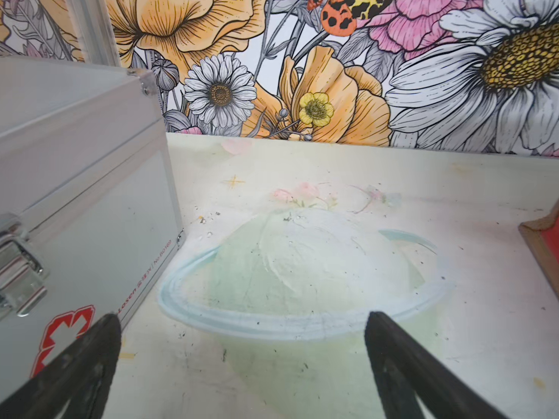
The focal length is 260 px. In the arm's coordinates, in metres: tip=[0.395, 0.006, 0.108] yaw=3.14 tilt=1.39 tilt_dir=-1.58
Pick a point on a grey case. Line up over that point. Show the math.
Grey case: pixel (10, 161)
Going straight down, the gripper lands at: (247, 415)
Error right in the image ≈ -0.094 m
Error up in the image ≈ 0.042 m
Image right, in the arm's axes = (cos(yaw), sin(yaw)) = (cos(3.14), sin(3.14)) = (-1.000, 0.002)
Image up, in the arm's axes = (-sin(yaw), cos(yaw)) = (-0.002, -1.000)
Move = error right × image right + error up × image up = -0.094 × (-1.000, 0.002) + 0.042 × (-0.002, -1.000) = (0.094, -0.042) m
New position = tip + move = (0.395, 0.006) + (0.094, -0.042) = (0.489, -0.036) m
Length of the move = √(0.094² + (-0.042)²) = 0.103 m
Lined up to begin with (within 0.02 m)? 0.103 ≥ 0.02, so no
